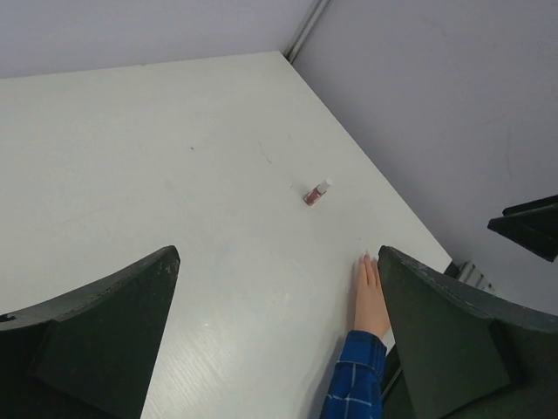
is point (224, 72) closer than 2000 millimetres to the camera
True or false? true
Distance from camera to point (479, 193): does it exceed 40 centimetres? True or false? true
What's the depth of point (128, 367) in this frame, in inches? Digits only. 4.1
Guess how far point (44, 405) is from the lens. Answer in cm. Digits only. 7.0
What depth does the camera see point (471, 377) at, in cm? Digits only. 7.9
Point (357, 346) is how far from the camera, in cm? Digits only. 51.4
